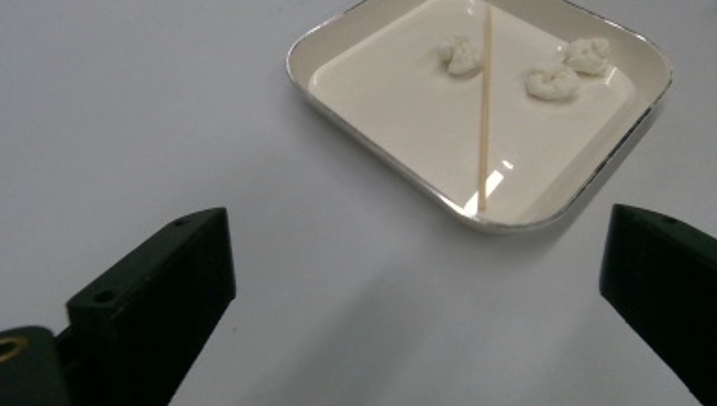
The depth at point 571,199 is 15 cm.
From point 581,103 to the thin wooden skewer seen at 483,105 it is 5 cm.
Point 614,377 and point 212,145 sit about 19 cm from each other.
Relative to the camera, the thin wooden skewer seen at 483,105 sits at a depth of 20 cm.
Looking at point 148,116 and point 614,377, the one further back is point 148,116.
Point 79,150 sits 20 cm from the camera.
